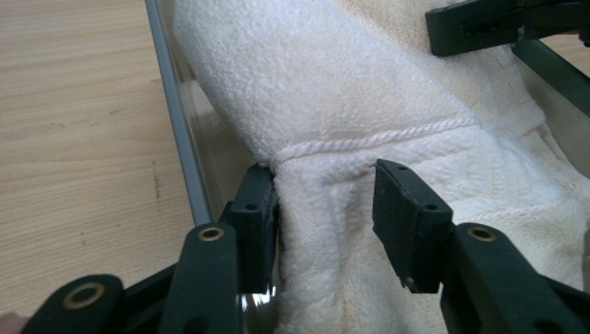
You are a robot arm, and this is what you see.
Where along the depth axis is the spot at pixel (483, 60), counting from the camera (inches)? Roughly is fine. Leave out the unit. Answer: 7
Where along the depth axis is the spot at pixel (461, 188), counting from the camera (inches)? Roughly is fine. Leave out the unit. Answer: 5
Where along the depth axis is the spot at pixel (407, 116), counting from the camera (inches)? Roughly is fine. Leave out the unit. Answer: 5
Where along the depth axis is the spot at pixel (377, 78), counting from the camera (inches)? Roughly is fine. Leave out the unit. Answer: 5
